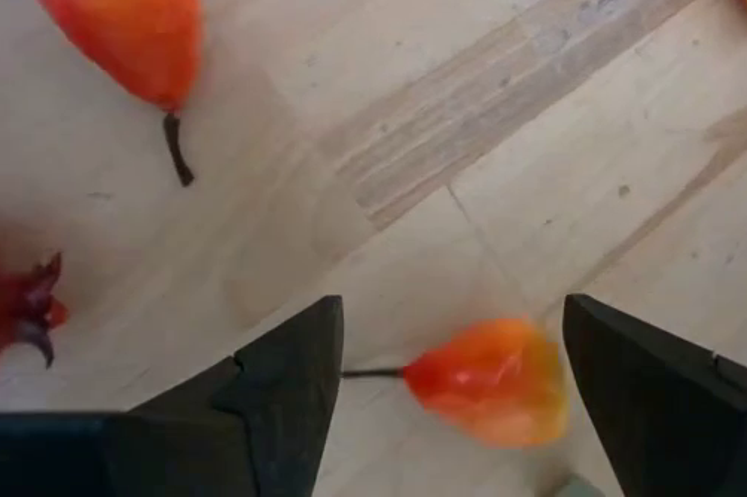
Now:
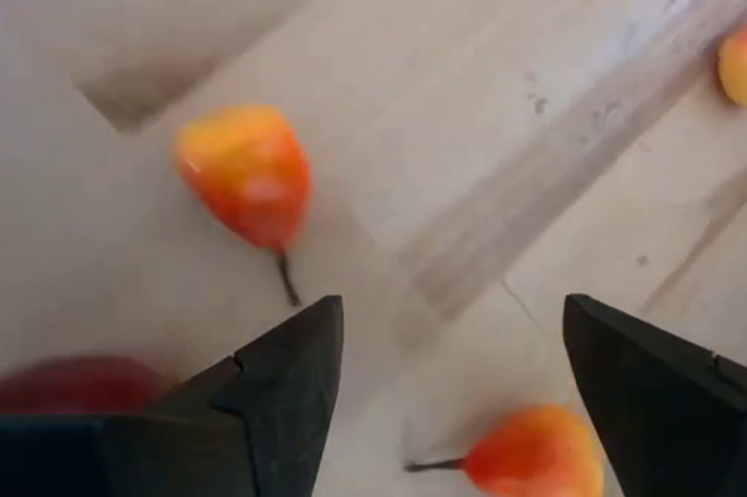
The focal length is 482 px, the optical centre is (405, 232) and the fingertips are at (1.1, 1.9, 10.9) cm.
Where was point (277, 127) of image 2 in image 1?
out of view
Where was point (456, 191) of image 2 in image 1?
[400, 71]
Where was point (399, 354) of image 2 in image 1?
[319, 257]
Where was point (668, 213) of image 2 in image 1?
[662, 138]
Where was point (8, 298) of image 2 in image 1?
out of view
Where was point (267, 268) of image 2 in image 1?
[150, 128]
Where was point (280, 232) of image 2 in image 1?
[171, 86]
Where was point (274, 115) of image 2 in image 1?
out of view
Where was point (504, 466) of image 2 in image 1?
[451, 381]
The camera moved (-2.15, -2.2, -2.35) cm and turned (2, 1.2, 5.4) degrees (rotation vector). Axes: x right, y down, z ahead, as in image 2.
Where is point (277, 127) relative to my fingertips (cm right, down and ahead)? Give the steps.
Same point in image 1: out of view, so can't triangulate
Depth by eye ≈ 10.3 cm
Right of the camera = (x − centre x) × depth ÷ focal length = (277 − 405) × 10.3 ÷ 482 = -2.7 cm
Down from the camera = (y − centre y) × depth ÷ focal length = (127 − 232) × 10.3 ÷ 482 = -2.2 cm
Offset = (right, down, depth) − fingertips = (-2.7, -2.2, 10.3) − (1.1, 1.9, 10.9) = (-3.8, -4.1, -0.6) cm
Between the fingers? no
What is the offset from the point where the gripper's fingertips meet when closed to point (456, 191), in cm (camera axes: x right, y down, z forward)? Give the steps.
Same point in image 1: (400, 71)
Lens distortion: small
Without the rotation = (400, 71) rotated by (-2, -1.2, -5.4) degrees = (376, 91)
Shift in y = 91 − 191 = -100 px
Pixels from centre = 91 − 232 = -141 px
Depth = (focal length × move down − pixels from centre × move ahead) ÷ shift = (482 × (-2.2) − (-141) × (-2.35)) ÷ (-100) = (-1060.4 − 331.35) ÷ (-100) = -1391.75 ÷ (-100) = 13.9 cm
Right of the camera = (x − centre x) × depth ÷ focal length = (456 − 405) × 13.9 ÷ 482 = 1.5 cm
Down from the camera = (y − centre y) × depth ÷ focal length = (191 − 232) × 13.9 ÷ 482 = -1.2 cm
Offset = (right, down, depth) − fingertips = (1.5, -1.2, 13.9) − (1.1, 1.9, 10.9) = (0.4, -3.1, 3.0) cm
Between the fingers? no
